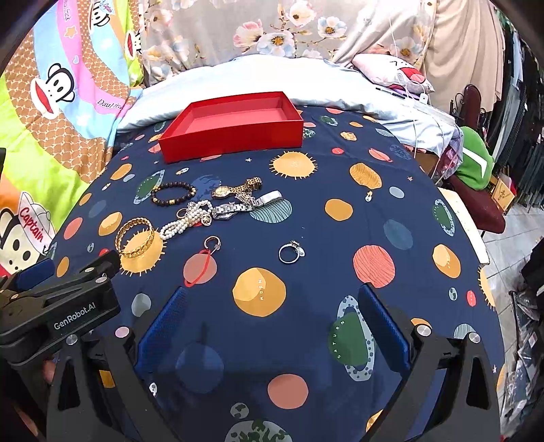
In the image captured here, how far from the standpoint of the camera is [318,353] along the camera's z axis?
0.142 meters

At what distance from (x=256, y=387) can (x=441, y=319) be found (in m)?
0.183

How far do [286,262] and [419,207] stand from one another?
208mm

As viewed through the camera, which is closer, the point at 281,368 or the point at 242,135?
the point at 281,368

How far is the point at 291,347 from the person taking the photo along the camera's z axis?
0.483 ft

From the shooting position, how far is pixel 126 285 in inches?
7.10

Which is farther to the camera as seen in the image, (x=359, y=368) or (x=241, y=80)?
(x=241, y=80)

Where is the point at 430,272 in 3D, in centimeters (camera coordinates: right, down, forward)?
(17.2, 4.8, 17.9)

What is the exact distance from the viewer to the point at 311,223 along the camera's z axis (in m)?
0.229

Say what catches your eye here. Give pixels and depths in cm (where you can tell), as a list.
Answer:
- silver watch (249, 204): 24.6 cm
- gold bangle (135, 238)
- pale pillow (254, 78): 67.4 cm
- gold watch (236, 188): 26.9 cm
- silver ring (290, 252)
- dark bead bracelet (173, 193)

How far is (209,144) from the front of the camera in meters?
0.311

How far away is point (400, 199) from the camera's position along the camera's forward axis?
0.829 feet

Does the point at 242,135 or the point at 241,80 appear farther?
the point at 241,80

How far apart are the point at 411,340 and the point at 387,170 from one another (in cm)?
30.6

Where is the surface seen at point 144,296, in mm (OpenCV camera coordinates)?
(-127, 67, 174)

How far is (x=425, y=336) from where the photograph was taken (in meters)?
0.058

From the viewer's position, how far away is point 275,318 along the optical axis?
16.3 cm

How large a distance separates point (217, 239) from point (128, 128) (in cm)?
53.5
